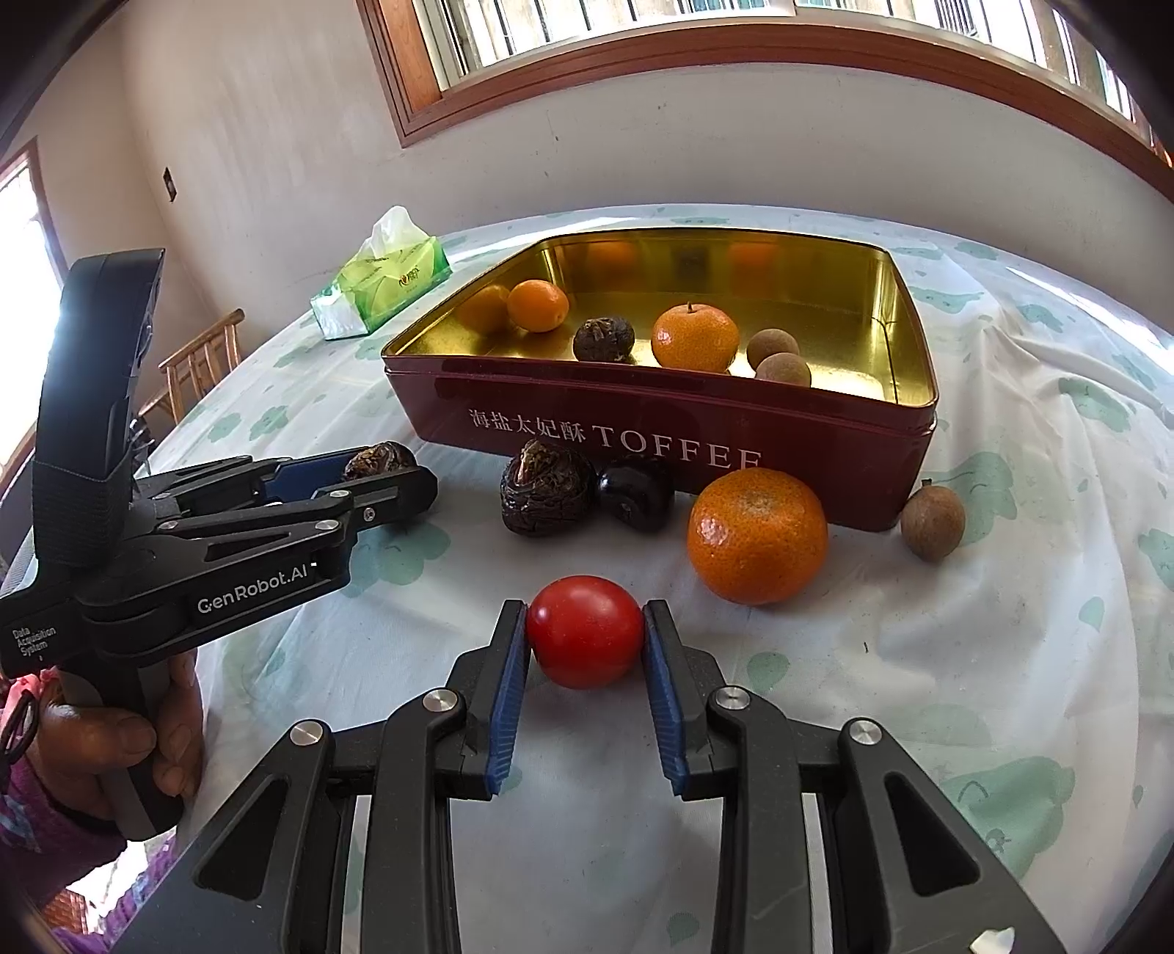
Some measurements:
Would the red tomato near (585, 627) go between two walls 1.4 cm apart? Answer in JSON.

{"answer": false}

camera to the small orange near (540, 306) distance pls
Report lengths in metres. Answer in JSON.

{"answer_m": 0.261}

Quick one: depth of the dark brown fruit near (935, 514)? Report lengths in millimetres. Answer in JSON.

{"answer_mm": 109}

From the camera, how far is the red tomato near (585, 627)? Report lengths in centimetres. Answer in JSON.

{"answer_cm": 10.4}

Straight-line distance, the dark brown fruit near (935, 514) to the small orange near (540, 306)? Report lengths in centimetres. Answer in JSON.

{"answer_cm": 23.9}

